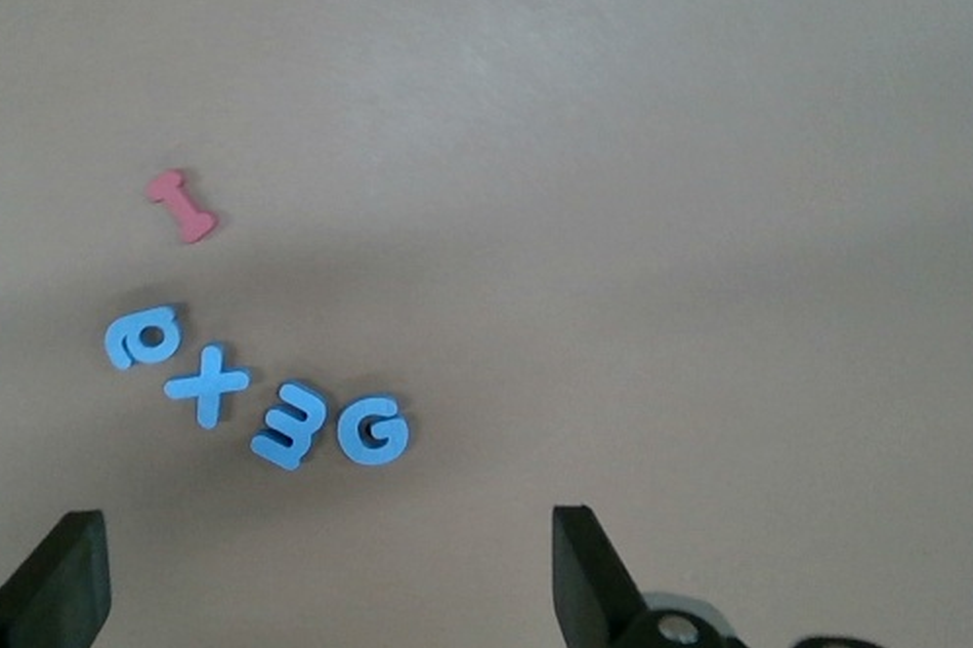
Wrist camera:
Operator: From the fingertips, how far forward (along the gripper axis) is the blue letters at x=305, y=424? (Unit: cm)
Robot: 17.4 cm.
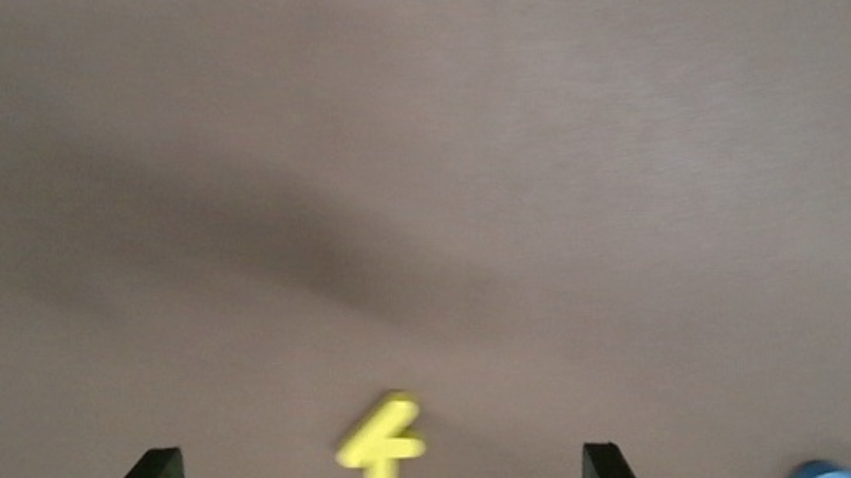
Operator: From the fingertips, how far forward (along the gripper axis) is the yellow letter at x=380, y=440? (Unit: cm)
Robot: 8.2 cm.
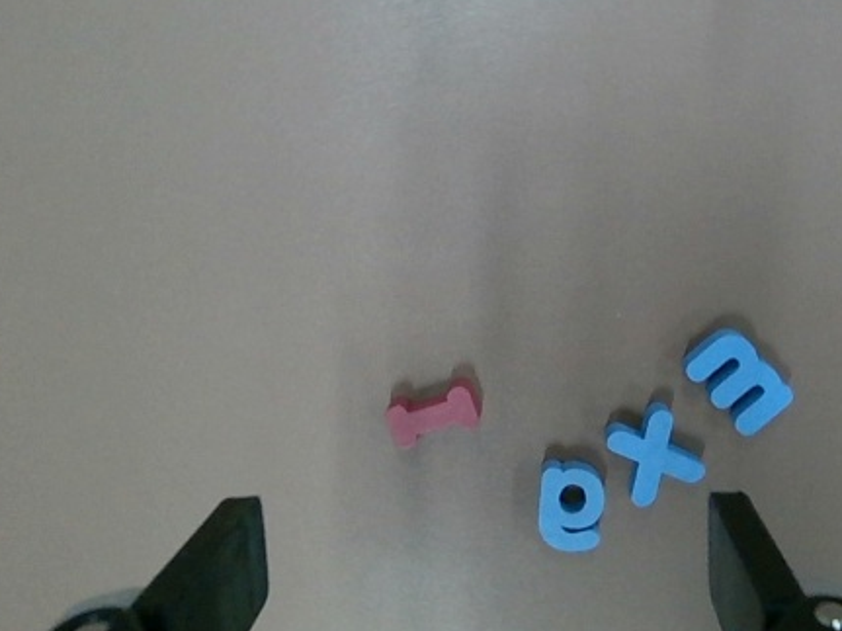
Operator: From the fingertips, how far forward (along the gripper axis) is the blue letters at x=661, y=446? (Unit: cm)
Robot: 10.6 cm.
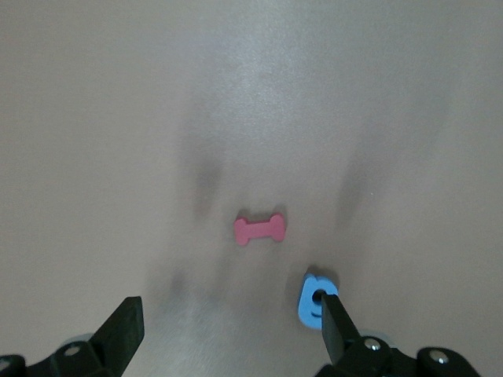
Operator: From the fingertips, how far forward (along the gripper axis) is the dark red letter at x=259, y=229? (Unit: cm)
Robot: 3.5 cm.
